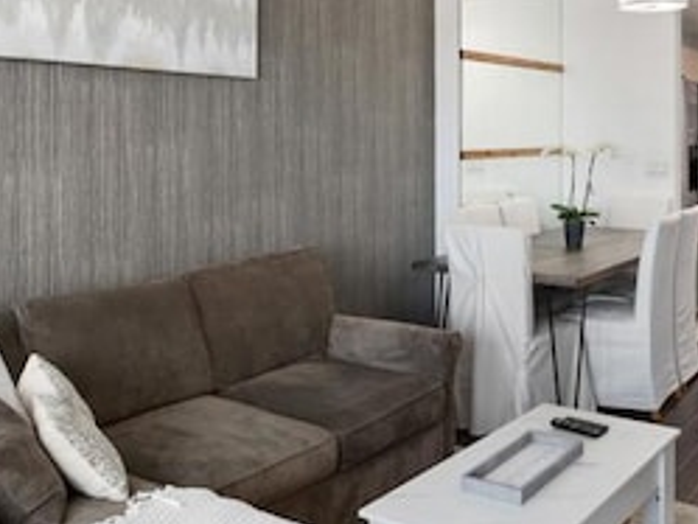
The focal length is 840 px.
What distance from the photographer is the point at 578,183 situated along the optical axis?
19.4ft

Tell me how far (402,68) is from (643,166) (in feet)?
6.88

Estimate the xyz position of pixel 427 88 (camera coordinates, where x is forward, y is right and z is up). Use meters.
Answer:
(4.66, 0.45, 0.99)

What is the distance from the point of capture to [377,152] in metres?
4.37

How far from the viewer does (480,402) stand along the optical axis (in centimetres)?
400

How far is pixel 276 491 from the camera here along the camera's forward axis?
2.59 metres

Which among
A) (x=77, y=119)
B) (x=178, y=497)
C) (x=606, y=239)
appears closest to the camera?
(x=178, y=497)

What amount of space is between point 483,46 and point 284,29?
7.08ft

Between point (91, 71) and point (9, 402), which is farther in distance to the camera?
point (91, 71)

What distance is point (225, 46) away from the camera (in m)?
3.51

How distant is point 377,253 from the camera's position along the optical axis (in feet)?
14.5

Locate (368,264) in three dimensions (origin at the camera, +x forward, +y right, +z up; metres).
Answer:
(4.39, 0.12, 0.00)

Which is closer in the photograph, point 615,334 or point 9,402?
point 9,402

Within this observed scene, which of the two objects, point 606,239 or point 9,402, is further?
point 606,239

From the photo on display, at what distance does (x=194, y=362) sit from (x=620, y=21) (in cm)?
393

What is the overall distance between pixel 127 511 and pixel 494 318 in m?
2.14

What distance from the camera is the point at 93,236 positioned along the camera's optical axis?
3.22 metres

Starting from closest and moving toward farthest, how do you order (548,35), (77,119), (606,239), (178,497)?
(178,497) < (77,119) < (606,239) < (548,35)

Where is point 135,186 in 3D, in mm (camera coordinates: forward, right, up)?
(3324, -783, 303)

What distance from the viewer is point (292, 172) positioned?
155 inches

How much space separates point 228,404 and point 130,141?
105 centimetres

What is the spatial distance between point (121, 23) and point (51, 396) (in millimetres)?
1439

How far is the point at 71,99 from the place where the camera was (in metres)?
3.09
